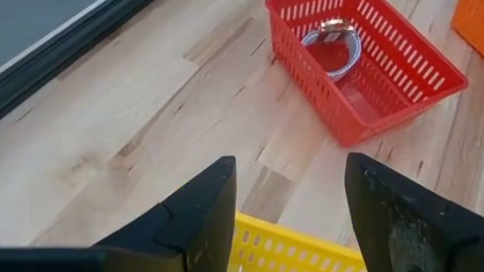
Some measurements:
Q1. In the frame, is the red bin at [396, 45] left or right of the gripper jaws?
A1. right

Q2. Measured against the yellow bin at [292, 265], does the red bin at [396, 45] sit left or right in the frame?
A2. right

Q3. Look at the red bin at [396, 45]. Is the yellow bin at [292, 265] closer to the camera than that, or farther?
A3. closer

